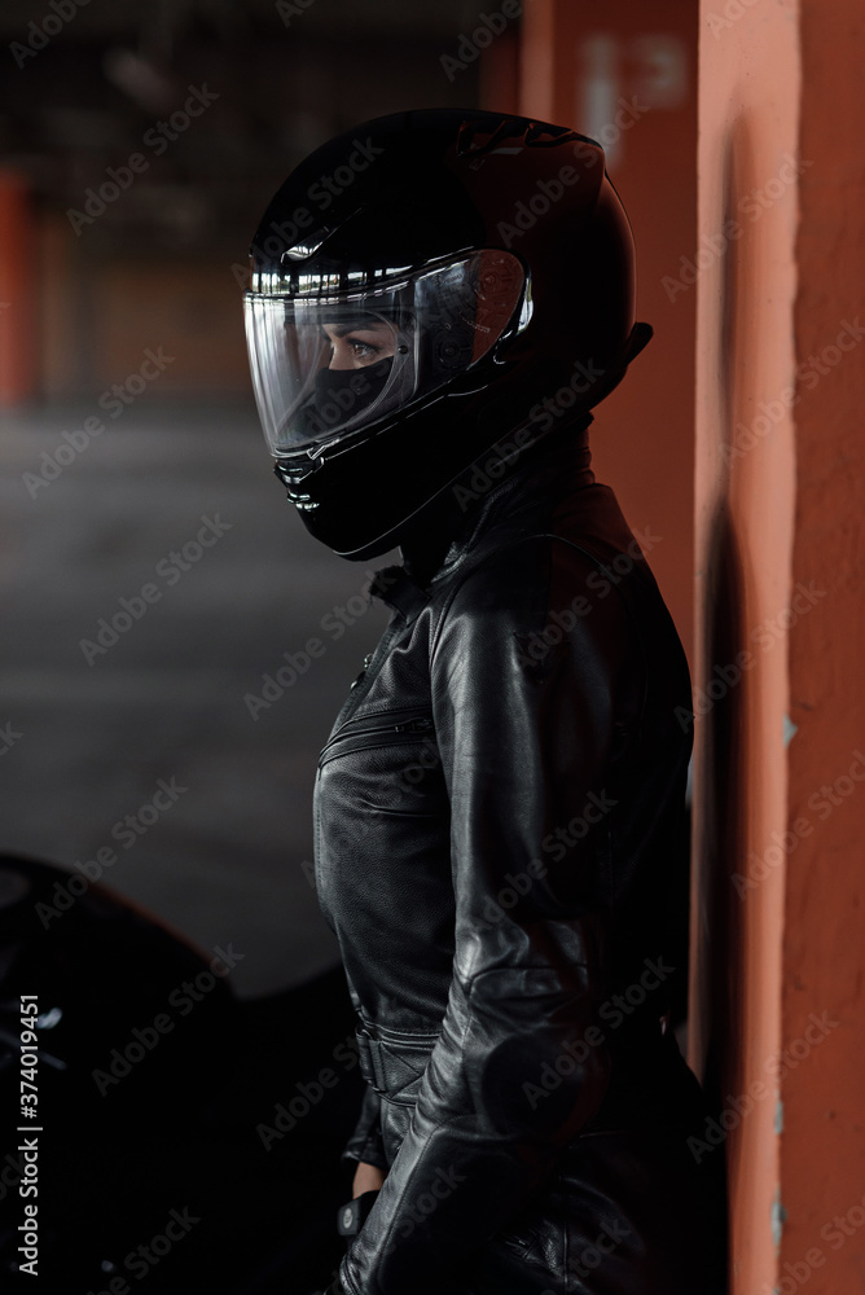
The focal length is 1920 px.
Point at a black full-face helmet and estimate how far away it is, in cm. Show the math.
Pixel: (431, 311)
Opposite edges: (292, 497), (571, 132)
Size in pixels = sqrt((571 - 292)^2 + (497 - 132)^2) = 459 px
Physical size ≈ 31.5 cm
Depth = focal length * physical size / size in pixels = 1920 * 31.5 / 459 = 131.8 cm
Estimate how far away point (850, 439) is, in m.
1.134
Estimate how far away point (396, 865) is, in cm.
128.6
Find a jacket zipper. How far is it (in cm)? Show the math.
Pixel: (374, 733)
Opposite edges: (323, 749), (431, 720)
Size in pixels = sqrt((431 - 323)^2 + (749 - 720)^2) = 112 px
Physical size ≈ 7.6 cm
Depth = focal length * physical size / size in pixels = 1920 * 7.6 / 112 = 130.3 cm
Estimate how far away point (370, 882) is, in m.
1.296
